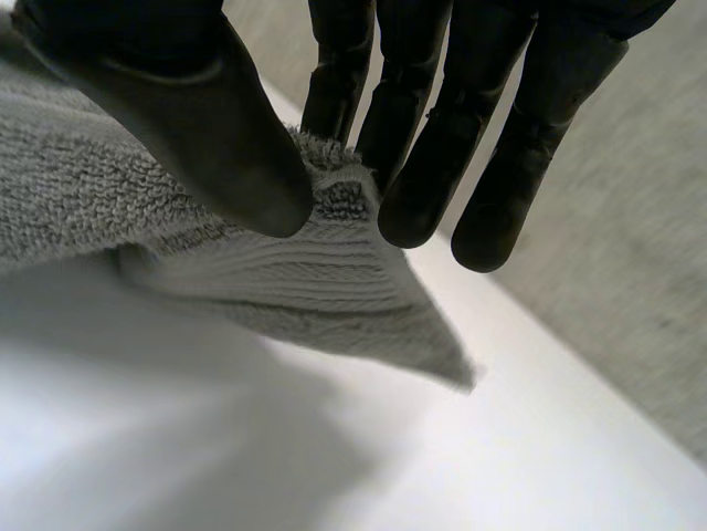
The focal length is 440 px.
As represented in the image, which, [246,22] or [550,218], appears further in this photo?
[246,22]

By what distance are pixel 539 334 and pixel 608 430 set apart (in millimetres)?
149

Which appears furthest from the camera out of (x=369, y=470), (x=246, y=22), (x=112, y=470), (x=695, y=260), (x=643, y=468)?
(x=246, y=22)

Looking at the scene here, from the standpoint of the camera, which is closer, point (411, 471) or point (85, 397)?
point (85, 397)

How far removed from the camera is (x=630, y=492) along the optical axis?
0.377 m

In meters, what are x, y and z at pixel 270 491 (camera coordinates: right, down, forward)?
(-0.035, 0.101, 0.191)

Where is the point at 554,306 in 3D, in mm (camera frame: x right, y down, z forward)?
(288, 64, 612)

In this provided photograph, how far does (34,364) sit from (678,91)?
665mm

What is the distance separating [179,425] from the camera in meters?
0.192

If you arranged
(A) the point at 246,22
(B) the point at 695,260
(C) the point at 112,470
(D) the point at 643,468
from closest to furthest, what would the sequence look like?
(C) the point at 112,470, (D) the point at 643,468, (B) the point at 695,260, (A) the point at 246,22

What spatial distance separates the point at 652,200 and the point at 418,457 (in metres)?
0.478

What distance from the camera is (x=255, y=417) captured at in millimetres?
216

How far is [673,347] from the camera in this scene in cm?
54.2

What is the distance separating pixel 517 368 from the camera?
1.447 feet

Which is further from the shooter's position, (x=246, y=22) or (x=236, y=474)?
(x=246, y=22)

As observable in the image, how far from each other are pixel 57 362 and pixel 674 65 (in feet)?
2.183

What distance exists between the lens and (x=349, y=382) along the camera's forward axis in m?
0.277

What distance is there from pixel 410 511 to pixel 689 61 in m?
0.586

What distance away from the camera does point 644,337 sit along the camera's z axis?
1.828ft

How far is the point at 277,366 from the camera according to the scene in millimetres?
251

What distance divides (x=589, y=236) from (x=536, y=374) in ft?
0.755

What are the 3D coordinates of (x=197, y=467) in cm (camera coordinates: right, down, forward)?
(-6.4, 8.7, 18.2)

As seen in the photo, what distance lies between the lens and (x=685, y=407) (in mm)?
541
